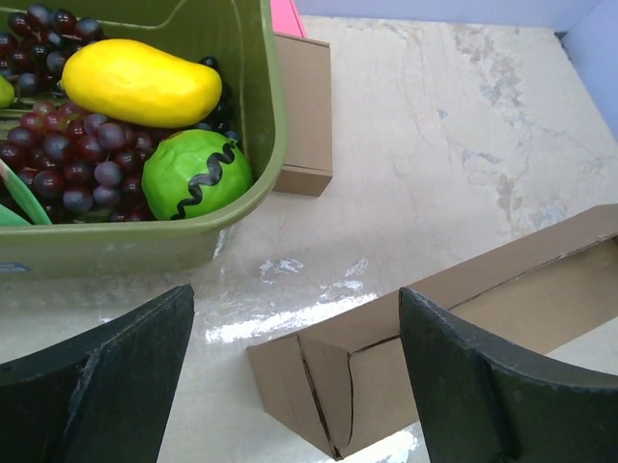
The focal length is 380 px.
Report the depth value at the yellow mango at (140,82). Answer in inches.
Close to 11.5 in.
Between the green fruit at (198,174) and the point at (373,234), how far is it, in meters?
I'd say 0.234 m.
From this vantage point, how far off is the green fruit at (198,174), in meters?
Roughly 0.258 m.
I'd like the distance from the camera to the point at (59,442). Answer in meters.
Somewhere near 0.070 m.
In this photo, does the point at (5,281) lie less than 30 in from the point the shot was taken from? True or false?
true
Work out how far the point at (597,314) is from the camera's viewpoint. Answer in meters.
Looks like 0.246 m.
